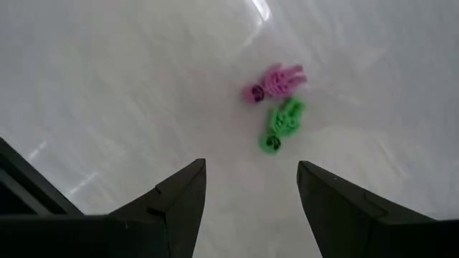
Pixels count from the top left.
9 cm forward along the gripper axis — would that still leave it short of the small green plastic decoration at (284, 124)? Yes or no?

No

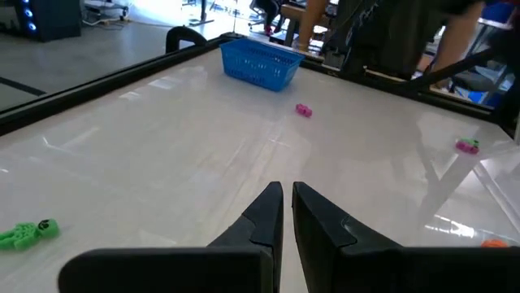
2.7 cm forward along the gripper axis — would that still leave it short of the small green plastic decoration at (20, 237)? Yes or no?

Yes

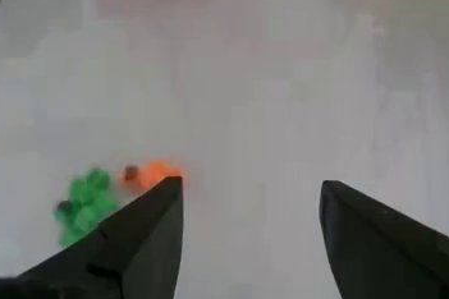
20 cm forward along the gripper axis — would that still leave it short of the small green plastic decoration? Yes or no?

No

